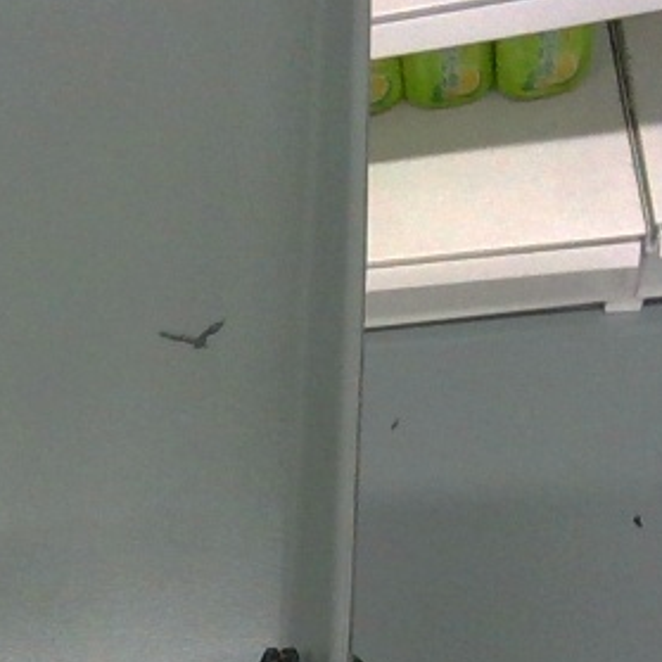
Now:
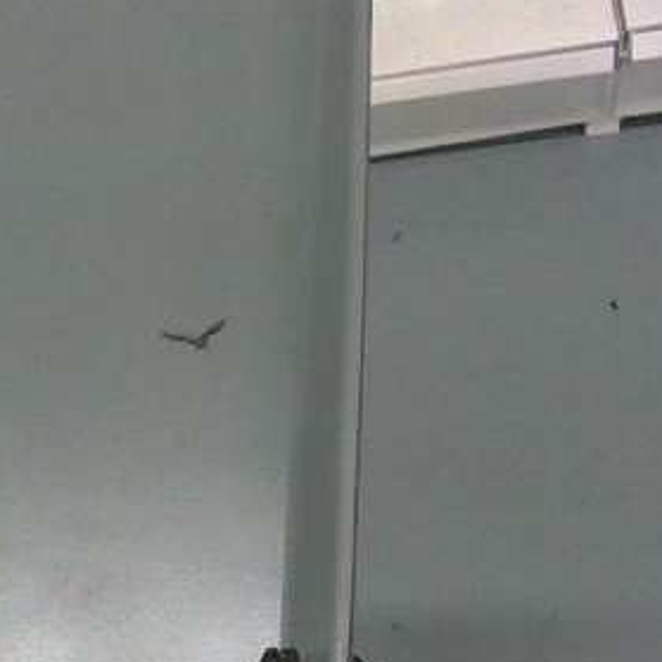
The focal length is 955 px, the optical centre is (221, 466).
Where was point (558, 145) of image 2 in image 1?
[576, 322]
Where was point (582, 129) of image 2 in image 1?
[601, 306]
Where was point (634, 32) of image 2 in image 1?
out of view
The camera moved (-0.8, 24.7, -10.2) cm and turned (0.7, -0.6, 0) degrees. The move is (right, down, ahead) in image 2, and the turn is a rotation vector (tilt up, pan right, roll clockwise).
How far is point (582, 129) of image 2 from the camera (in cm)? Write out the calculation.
In image 1: (601, 306)
Lens distortion: small
Without the rotation = (601, 306) rotated by (-0.7, 0.6, 0) degrees = (612, 317)
Shift in y = 317 - 129 = 188 px
Pixels from centre = 317 - 466 = -149 px
Depth = (focal length · move down - pixels from centre · move ahead) / shift = (955 · 24.7 - (-149) · (-10.2)) / 188 = (23588.5 - 1519.8) / 188 = 22068.7 / 188 = 117.4 cm
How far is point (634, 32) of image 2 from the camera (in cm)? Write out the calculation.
In image 1: out of view, so can't triangulate
Estimated depth ≈ 103.5 cm
